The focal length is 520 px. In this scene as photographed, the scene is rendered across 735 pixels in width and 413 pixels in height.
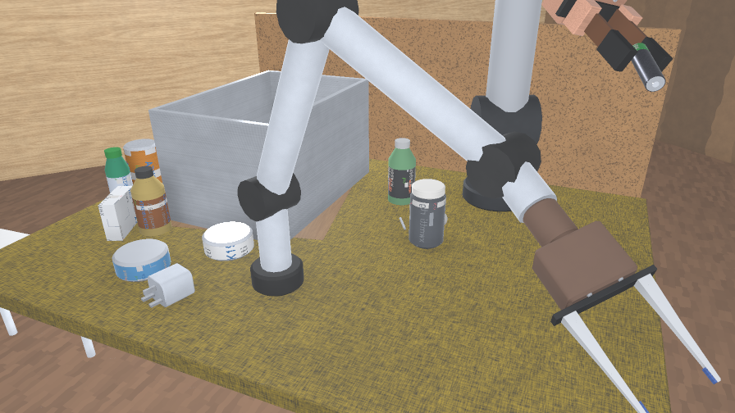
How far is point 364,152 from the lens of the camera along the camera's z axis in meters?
1.19

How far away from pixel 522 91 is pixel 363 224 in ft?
1.27

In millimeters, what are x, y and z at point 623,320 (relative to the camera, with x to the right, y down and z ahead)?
(359, 160, 727)

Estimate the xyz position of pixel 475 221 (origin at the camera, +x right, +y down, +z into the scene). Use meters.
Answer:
(0.208, 0.029, 1.001)

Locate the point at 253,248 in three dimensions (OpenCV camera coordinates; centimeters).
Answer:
(-20.2, 7.4, 91.4)

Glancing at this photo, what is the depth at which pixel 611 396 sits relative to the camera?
1.980ft

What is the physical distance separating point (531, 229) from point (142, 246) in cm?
62.6

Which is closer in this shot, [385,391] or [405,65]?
[405,65]

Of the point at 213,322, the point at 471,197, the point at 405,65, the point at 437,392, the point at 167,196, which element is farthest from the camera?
the point at 471,197

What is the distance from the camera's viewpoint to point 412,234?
0.91 meters

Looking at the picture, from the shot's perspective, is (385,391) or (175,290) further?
(175,290)

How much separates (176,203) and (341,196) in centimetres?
33.2

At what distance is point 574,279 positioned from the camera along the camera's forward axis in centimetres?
49.8

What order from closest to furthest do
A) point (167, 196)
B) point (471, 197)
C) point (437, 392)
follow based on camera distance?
point (437, 392) < point (167, 196) < point (471, 197)

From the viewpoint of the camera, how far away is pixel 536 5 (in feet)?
2.93

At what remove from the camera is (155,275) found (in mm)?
764

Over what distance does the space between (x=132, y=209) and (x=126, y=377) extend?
1049 mm

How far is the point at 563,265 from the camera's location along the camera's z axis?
1.662 feet

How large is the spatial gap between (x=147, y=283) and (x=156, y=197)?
0.18 meters

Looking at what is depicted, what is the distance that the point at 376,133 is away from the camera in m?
1.49

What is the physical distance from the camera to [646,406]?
1.936 ft

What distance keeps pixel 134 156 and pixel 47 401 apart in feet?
3.70
